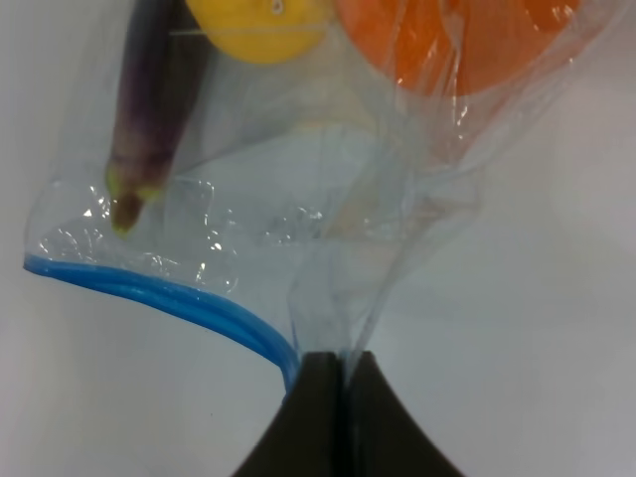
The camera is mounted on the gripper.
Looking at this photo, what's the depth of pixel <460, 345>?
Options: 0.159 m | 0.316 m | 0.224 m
0.224 m

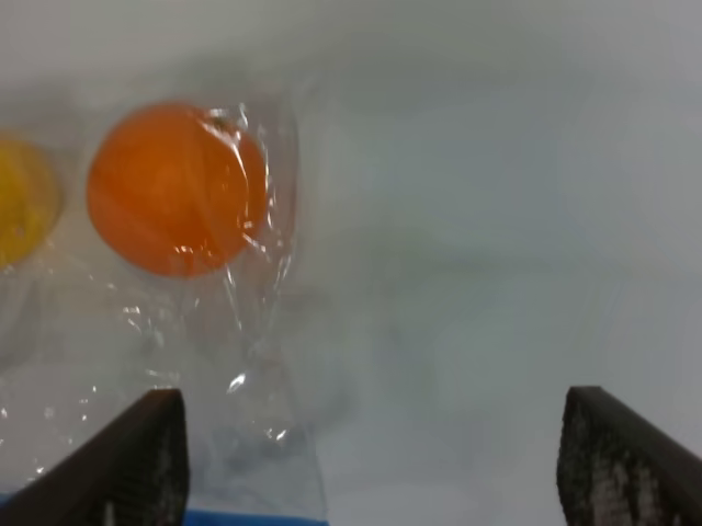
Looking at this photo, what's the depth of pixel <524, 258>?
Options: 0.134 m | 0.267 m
0.267 m

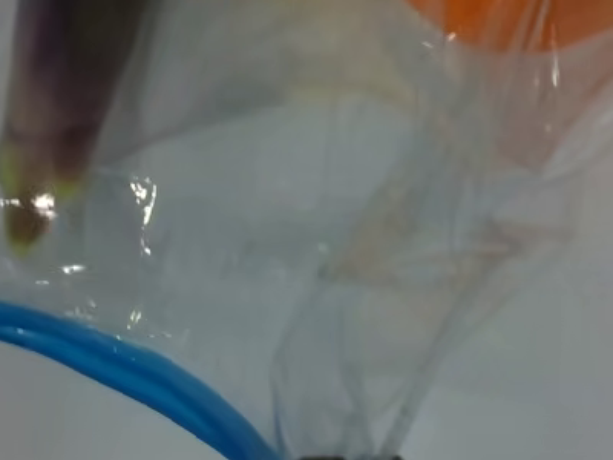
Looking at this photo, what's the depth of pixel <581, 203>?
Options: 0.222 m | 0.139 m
0.222 m

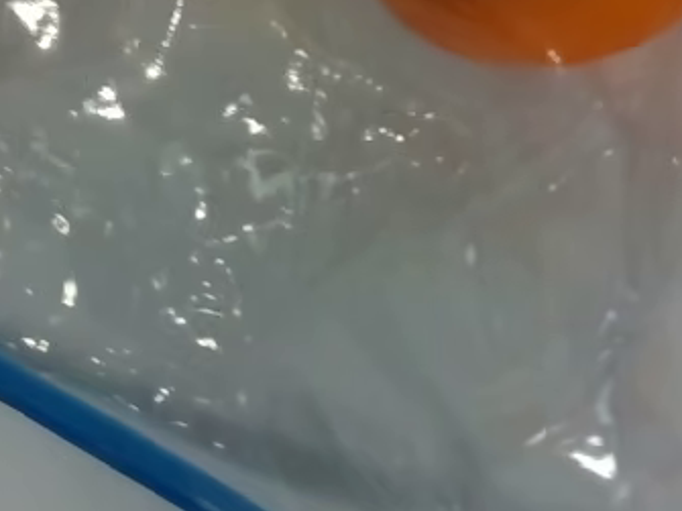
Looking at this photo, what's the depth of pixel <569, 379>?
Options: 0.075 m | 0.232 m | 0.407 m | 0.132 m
0.232 m

